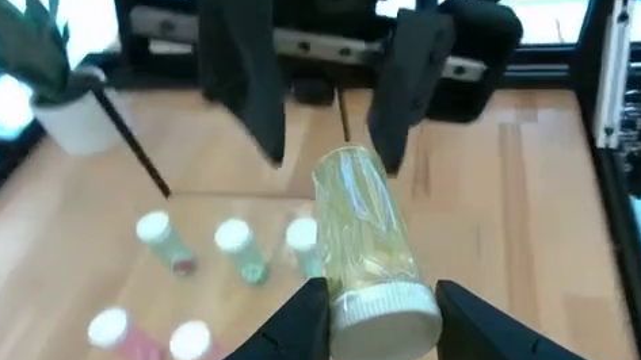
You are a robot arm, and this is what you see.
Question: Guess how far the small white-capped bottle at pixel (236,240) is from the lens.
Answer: about 32.8 cm

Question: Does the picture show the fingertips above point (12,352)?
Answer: yes

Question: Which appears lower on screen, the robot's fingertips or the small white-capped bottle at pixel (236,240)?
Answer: the robot's fingertips

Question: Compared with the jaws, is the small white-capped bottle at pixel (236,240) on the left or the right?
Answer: left

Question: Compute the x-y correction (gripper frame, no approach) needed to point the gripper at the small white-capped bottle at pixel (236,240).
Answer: 9.3 cm to the left and 6.2 cm down

